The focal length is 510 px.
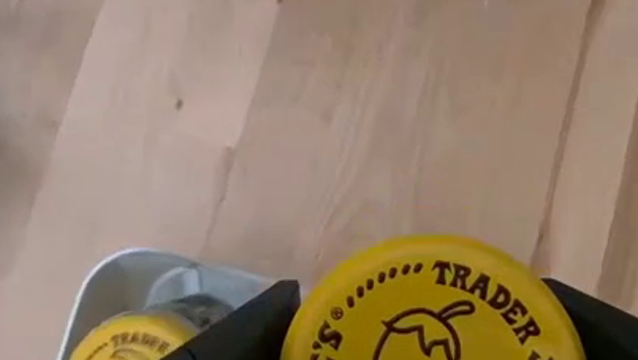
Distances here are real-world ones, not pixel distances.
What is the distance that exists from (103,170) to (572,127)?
27.9cm

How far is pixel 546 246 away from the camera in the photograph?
303 mm

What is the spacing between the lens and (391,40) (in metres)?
0.31

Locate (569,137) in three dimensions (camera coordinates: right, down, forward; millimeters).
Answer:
(158, -27, 314)

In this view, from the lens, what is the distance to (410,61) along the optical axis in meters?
0.31

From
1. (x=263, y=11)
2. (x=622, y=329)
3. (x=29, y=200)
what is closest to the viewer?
(x=622, y=329)

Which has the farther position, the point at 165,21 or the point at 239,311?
the point at 165,21

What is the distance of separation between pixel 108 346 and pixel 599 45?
1.072 feet

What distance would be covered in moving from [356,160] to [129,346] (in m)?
0.17

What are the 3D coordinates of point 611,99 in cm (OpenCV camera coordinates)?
(18.9, -5.3, 32.0)

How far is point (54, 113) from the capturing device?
293mm

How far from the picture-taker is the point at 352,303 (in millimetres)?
76

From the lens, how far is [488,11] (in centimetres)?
32.1

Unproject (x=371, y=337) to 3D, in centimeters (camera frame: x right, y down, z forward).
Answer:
(0.8, 2.3, 7.5)

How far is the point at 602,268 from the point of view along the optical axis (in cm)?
30.4

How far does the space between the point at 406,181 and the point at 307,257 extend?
73mm

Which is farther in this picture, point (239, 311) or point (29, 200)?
point (29, 200)

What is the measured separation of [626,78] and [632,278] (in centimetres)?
13.0

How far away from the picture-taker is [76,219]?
0.29 meters

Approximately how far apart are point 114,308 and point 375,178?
155 millimetres

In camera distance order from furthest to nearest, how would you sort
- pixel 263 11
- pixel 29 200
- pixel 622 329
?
pixel 263 11
pixel 29 200
pixel 622 329

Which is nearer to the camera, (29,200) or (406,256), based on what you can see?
(406,256)

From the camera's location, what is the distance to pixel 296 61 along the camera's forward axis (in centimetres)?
30.7
